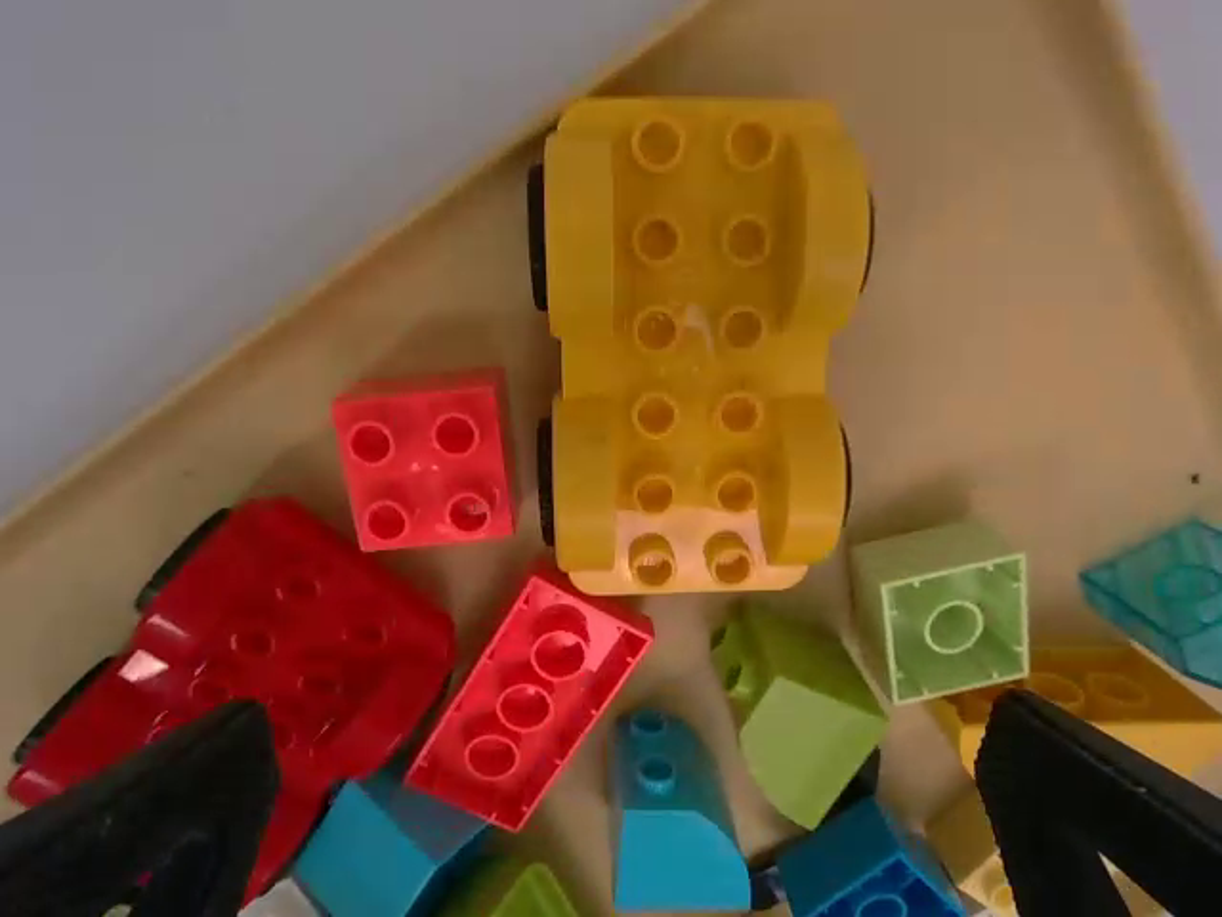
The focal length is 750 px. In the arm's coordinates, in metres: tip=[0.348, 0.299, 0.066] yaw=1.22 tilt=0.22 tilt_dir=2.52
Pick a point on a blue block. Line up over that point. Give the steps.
Blue block: pixel (869, 862)
Going straight down, the gripper lands at: (613, 567)
Error right in the image ~ 0.063 m
Error up in the image ~ -0.085 m
Image right, in the arm's axes = (cos(yaw), sin(yaw)) = (cos(1.22), sin(1.22)) = (0.344, 0.939)
Image up, in the arm's axes = (-sin(yaw), cos(yaw)) = (-0.939, 0.344)
Move = error right * image right + error up * image up = 0.063 * (0.344, 0.939) + (-0.085) * (-0.939, 0.344) = (0.101, 0.030) m
Target = tip + move = (0.348, 0.299) + (0.101, 0.030) = (0.449, 0.329) m
Length of the move = sqrt(0.101**2 + 0.030**2) = 0.105 m
Lined up before moving (within 0.02 m)? 0.105 >= 0.02, so no
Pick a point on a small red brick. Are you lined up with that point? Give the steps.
Small red brick: pixel (424, 461)
Going straight down, the gripper lands at: (613, 567)
Error right in the image ~ -0.038 m
Error up in the image ~ 0.020 m
Image right, in the arm's axes = (cos(yaw), sin(yaw)) = (cos(1.22), sin(1.22)) = (0.344, 0.939)
Image up, in the arm's axes = (-sin(yaw), cos(yaw)) = (-0.939, 0.344)
Move = error right * image right + error up * image up = -0.038 * (0.344, 0.939) + 0.020 * (-0.939, 0.344) = (-0.032, -0.029) m
Target = tip + move = (0.348, 0.299) + (-0.032, -0.029) = (0.316, 0.270) m
Length of the move = sqrt((-0.032)**2 + (-0.029)**2) = 0.043 m
Lined up (within 0.02 m)? 0.043 >= 0.02, so no
